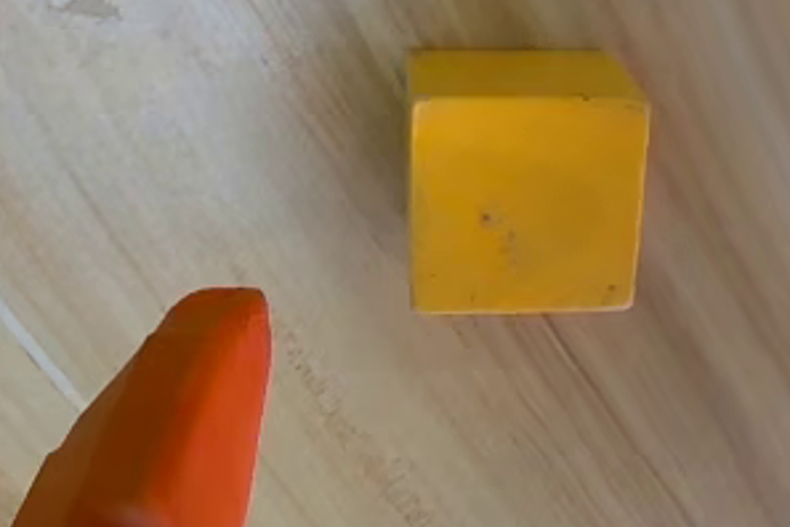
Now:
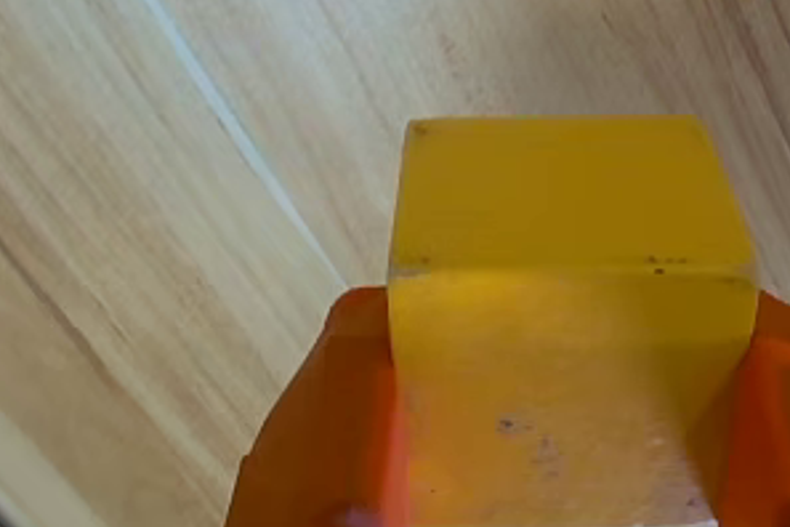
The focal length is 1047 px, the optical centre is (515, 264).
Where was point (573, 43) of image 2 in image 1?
[351, 263]
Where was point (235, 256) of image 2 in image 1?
hidden
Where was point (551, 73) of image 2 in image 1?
[335, 290]
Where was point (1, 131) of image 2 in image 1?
out of view
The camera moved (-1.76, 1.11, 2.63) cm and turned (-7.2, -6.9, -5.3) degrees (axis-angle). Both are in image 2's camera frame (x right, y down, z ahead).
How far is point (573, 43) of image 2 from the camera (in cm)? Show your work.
Same point in image 1: (351, 263)
Lens distortion: small
Without the rotation = (351, 263) rotated by (7.2, 6.9, 5.3) degrees = (484, 122)
Shift in x = 484 − 573 = -89 px
Pixels from centre = 484 − 515 = -31 px
Depth = (focal length × move right − pixels from centre × move ahead) / shift = (1047 × (-1.76) − (-31) × 2.63) / (-89) = (-1842.72 − (-81.53)) / (-89) = -1761.19 / (-89) = 19.8 cm
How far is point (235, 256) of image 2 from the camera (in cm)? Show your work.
Same point in image 1: hidden, so can't triangulate
Depth by eye ≈ 22.1 cm
